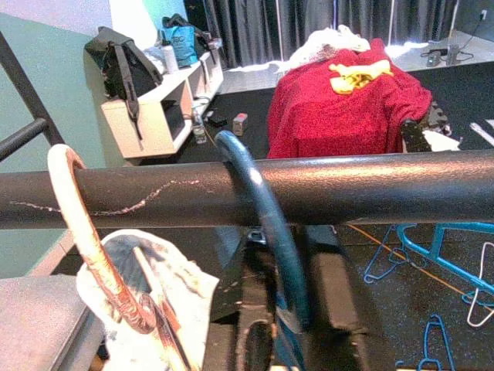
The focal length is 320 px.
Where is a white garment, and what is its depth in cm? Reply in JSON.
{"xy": [323, 44], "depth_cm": 141.9}
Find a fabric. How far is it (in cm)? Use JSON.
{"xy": [353, 76], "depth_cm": 121.2}
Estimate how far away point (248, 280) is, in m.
0.077
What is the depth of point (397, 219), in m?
0.098
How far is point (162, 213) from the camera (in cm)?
10.0
